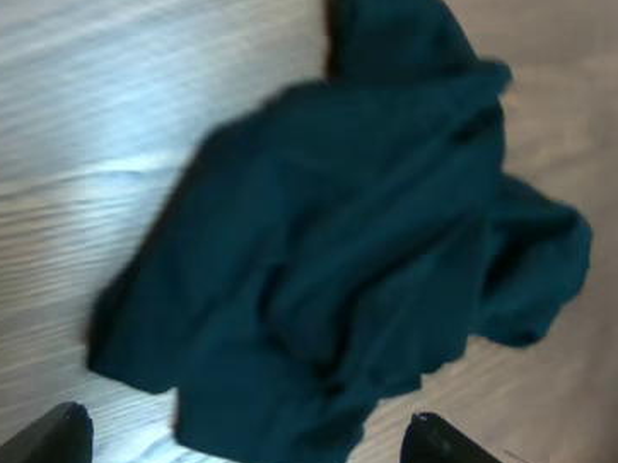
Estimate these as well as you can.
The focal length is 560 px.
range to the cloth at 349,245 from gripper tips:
263mm
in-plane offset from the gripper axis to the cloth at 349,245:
62mm to the right, 87mm down
